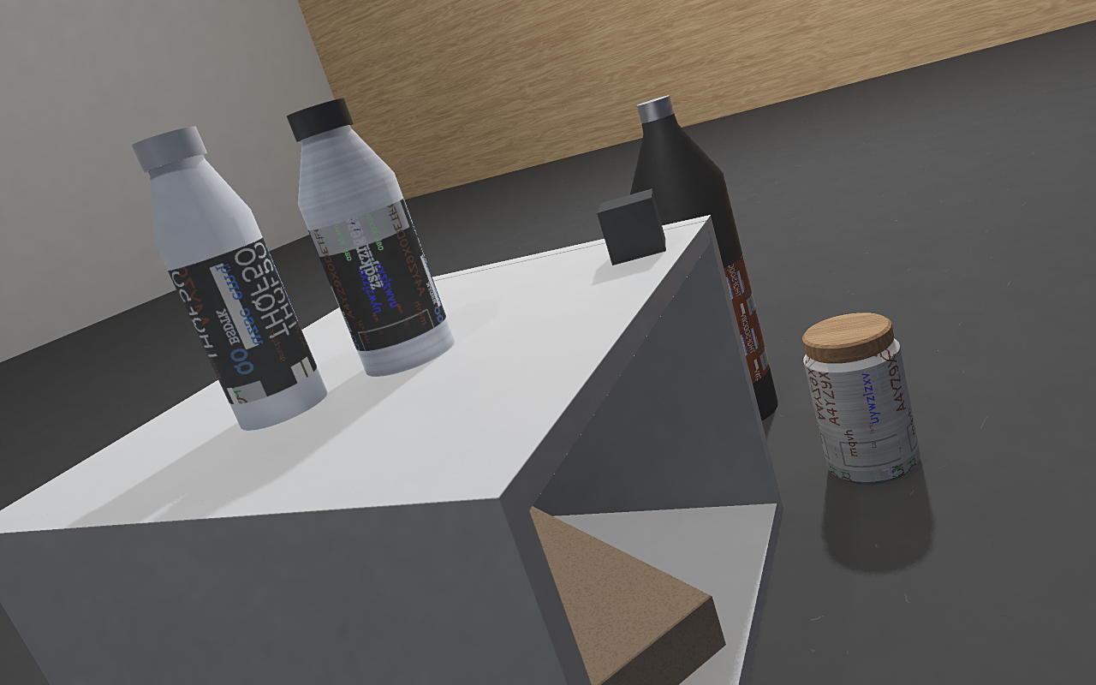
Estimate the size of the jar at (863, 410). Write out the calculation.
Physical span ≈ 12.9 cm
Opposite edges: (843, 315), (880, 483)
Span in the image = sqrt((880 - 843)^2 + (483 - 315)^2) = 172 px
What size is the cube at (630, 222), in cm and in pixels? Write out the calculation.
Physical span ≈ 3.9 cm
Opposite edges: (623, 197), (640, 258)
Span in the image = sqrt((640 - 623)^2 + (258 - 197)^2) = 63 px
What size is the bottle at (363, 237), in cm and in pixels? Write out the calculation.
Physical span ≈ 13.8 cm
Opposite edges: (315, 105), (412, 368)
Span in the image = sqrt((412 - 315)^2 + (368 - 105)^2) = 280 px
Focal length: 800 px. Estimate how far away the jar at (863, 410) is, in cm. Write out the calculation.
Distance from the camera = focal length * physical span / span in the image = 800 * 12.9 / 172 = 60.0 cm
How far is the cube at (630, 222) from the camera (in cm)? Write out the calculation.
Distance from the camera = focal length * physical span / span in the image = 800 * 3.9 / 63 = 49.5 cm
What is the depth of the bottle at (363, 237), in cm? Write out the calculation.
Distance from the camera = focal length * physical span / span in the image = 800 * 13.8 / 280 = 39.4 cm
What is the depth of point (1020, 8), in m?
2.90
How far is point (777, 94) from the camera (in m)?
3.45
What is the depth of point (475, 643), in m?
0.28
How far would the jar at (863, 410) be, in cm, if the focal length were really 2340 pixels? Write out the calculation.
Distance from the camera = focal length * physical span / span in the image = 2340 * 12.9 / 172 = 175.5 cm
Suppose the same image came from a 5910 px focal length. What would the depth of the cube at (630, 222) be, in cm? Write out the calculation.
Distance from the camera = focal length * physical span / span in the image = 5910 * 3.9 / 63 = 365.9 cm
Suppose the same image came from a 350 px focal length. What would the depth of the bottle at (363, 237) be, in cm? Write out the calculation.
Distance from the camera = focal length * physical span / span in the image = 350 * 13.8 / 280 = 17.2 cm
